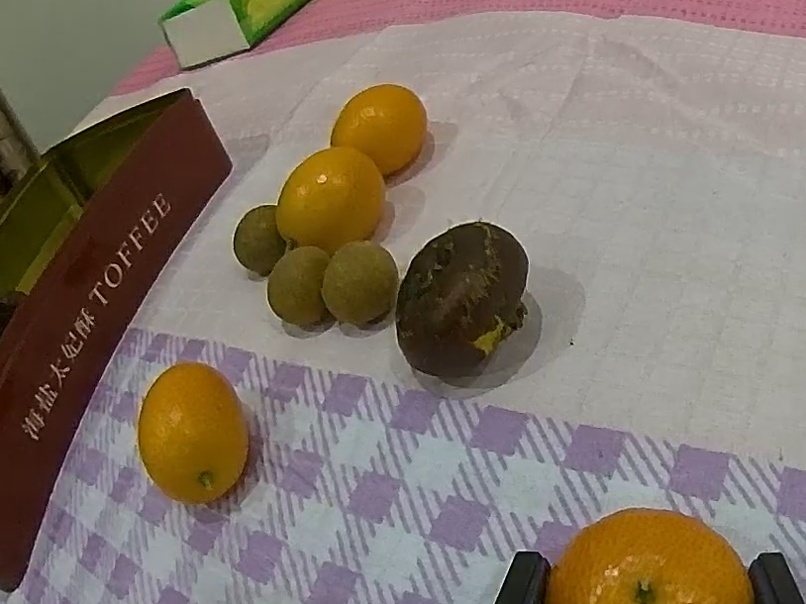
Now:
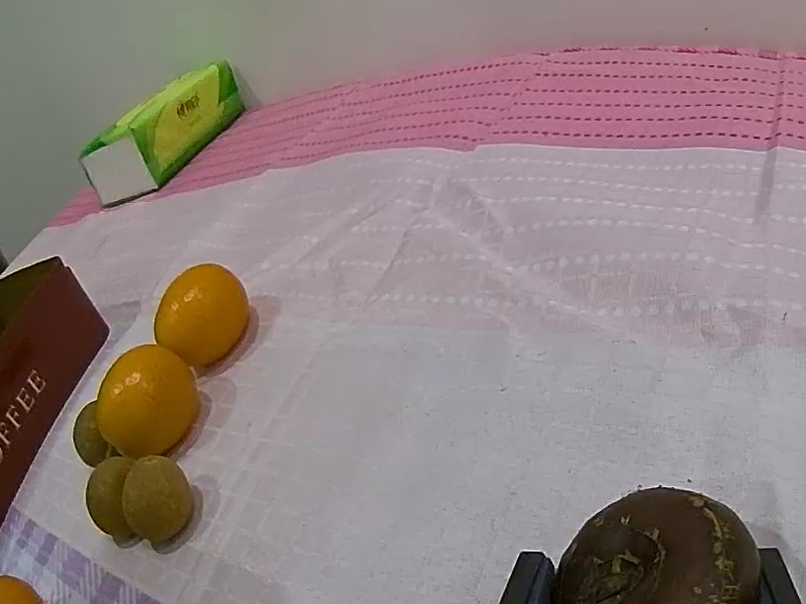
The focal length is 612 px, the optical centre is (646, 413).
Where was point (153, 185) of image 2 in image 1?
[245, 45]
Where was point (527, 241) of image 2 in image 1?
[700, 89]
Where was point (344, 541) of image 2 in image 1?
[585, 303]
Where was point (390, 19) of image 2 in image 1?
out of view
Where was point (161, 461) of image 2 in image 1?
[372, 244]
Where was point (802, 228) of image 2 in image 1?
out of view
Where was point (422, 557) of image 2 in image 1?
[670, 314]
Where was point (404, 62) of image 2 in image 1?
out of view
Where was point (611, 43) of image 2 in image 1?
out of view
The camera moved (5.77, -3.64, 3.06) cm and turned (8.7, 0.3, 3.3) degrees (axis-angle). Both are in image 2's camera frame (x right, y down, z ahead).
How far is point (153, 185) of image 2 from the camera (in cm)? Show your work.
Same point in image 1: (245, 45)
Lens distortion: too large to triangulate
Depth by eye ≈ 33.6 cm
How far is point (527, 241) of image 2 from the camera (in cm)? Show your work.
Same point in image 1: (700, 89)
Lens distortion: too large to triangulate
Depth by eye ≈ 21.4 cm
